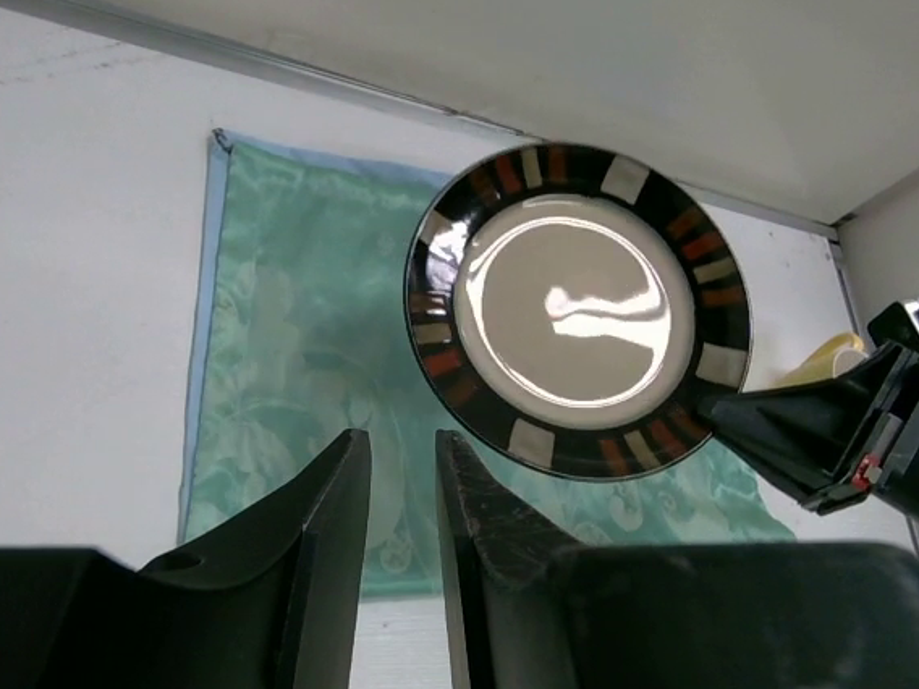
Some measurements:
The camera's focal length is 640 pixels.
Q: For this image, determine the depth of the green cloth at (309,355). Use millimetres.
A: About 512 mm.
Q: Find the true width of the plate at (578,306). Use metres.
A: About 0.206 m.
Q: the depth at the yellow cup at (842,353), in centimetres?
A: About 62.4 cm.
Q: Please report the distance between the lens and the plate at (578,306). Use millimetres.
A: About 399 mm.
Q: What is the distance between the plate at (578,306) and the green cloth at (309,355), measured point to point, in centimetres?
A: About 22.2 cm.
